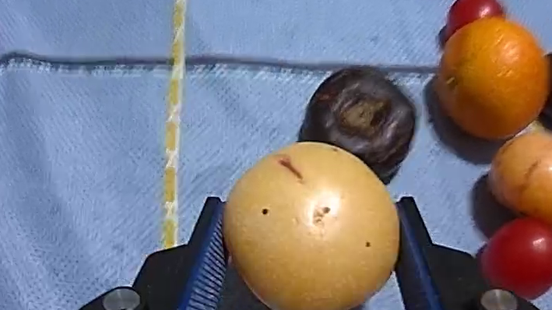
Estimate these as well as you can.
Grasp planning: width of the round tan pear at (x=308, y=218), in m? Around 0.038 metres, I'd say.
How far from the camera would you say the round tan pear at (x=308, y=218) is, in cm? 9.8 centimetres or so.
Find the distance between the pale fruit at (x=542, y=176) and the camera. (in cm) Looks like 14.3 centimetres.
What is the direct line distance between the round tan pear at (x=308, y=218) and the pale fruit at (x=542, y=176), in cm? Roughly 8.9 centimetres in a straight line.
